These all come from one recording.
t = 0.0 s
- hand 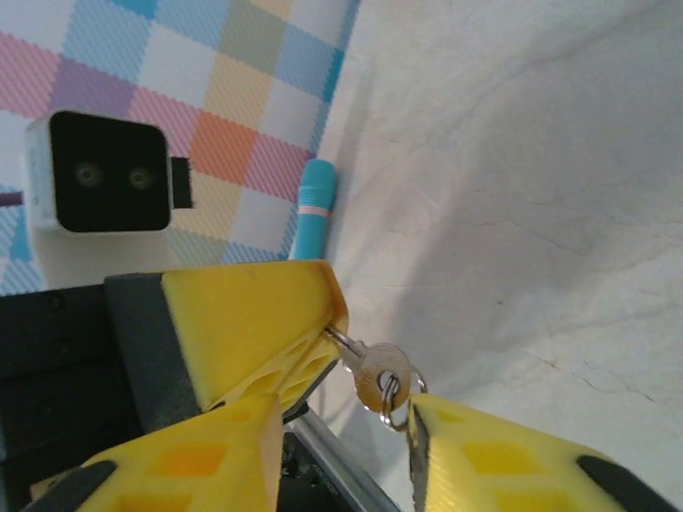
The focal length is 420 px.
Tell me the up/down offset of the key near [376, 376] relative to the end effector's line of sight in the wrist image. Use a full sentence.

Viewed through the wrist-mounted camera, the key near [376, 376] is displaced vertically from the gripper's boresight by 0.7 cm up.

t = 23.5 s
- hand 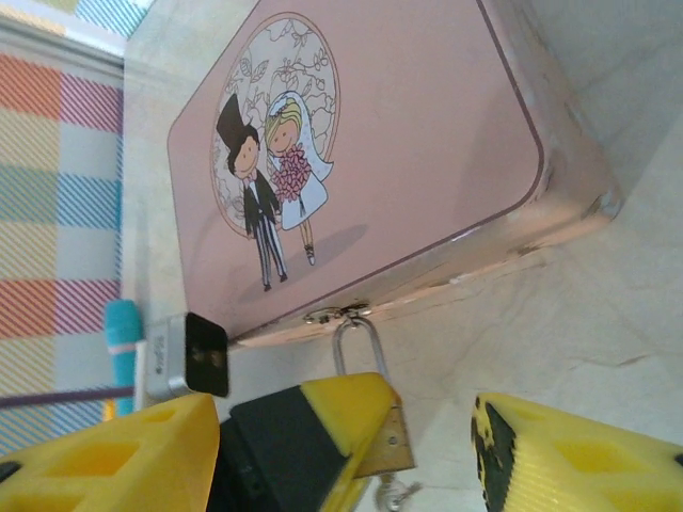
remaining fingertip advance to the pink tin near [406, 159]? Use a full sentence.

Measured along the approach axis, the fingertips are short of the pink tin near [406, 159] by 9.0 cm.

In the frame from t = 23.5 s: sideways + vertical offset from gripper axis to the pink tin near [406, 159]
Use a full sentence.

In the plane normal to the approach direction, the tool must move to align with the pink tin near [406, 159] by 2.4 cm to the right and 3.6 cm up.

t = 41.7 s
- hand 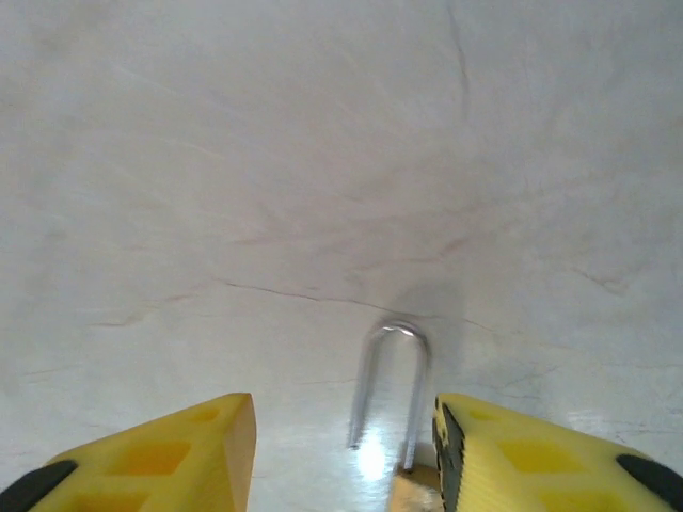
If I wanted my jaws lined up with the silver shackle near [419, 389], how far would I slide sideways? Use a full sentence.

The left-right offset of the silver shackle near [419, 389] with respect to the end effector is 2.9 cm to the right.

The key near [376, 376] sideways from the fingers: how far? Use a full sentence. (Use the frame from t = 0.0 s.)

The horizontal offset in the image from the tool tip to the key near [376, 376] is 0.7 cm to the right.

